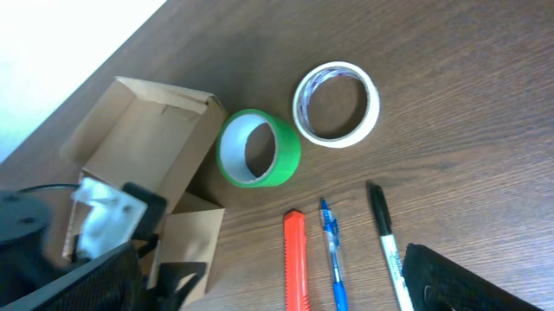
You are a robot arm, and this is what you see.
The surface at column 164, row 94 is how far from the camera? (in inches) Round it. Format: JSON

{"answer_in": 15}

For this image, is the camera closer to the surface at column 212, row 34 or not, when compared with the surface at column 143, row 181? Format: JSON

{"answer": false}

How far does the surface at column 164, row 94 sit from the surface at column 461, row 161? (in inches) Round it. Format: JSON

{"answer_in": 14}

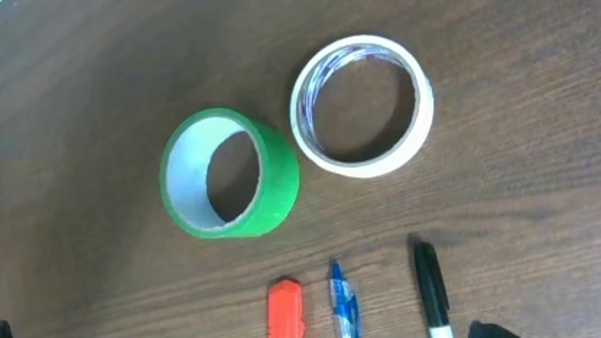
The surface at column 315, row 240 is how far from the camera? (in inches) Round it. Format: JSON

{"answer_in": 13}

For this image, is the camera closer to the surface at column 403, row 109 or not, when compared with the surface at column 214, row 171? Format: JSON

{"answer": true}

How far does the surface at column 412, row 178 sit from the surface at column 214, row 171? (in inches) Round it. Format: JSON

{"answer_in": 6}

